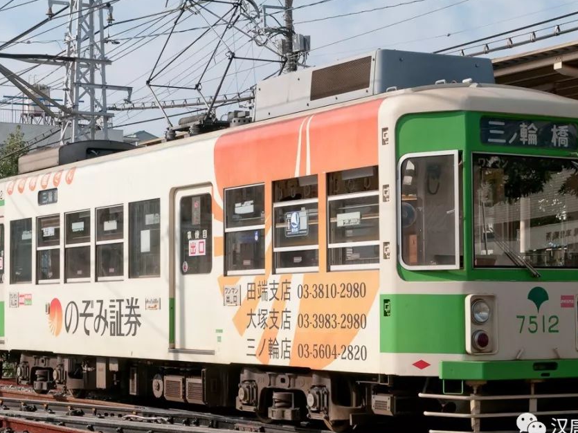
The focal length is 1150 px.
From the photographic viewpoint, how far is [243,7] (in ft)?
55.9

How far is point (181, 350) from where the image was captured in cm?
1281

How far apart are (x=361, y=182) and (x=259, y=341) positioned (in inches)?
85.2

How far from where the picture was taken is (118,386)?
49.3ft

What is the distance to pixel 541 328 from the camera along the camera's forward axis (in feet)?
33.2

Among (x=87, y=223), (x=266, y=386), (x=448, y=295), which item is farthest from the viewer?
(x=87, y=223)

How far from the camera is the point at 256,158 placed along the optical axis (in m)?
11.7

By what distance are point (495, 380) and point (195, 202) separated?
4156mm

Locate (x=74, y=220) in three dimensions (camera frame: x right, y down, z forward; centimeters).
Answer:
(-279, 6, 1499)

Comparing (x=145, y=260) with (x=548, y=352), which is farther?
(x=145, y=260)

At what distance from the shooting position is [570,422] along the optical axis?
34.0 ft

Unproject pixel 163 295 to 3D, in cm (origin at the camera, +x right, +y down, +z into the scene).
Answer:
(-141, 89, 1301)

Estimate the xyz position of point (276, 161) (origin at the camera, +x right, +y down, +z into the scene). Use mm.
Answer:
(-123, -544, 11370)

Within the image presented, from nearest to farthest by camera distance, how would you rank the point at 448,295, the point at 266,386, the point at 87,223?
the point at 448,295
the point at 266,386
the point at 87,223

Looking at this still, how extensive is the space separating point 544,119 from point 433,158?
1203 mm

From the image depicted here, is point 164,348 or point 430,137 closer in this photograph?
point 430,137

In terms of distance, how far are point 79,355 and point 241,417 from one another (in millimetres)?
3210

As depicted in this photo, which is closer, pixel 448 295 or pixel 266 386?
pixel 448 295

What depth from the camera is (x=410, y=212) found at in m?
9.96

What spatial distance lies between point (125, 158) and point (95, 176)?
2.15 ft

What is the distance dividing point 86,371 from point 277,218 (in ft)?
16.5

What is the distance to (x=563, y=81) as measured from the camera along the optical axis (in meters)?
13.9

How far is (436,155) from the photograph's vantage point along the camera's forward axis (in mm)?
9988
